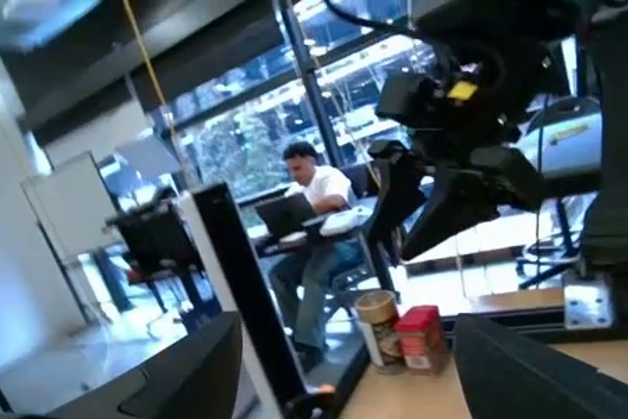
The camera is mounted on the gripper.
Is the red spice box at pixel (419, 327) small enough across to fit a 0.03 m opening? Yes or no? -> no
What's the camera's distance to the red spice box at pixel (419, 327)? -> 607 mm
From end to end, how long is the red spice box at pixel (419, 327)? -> 93 mm
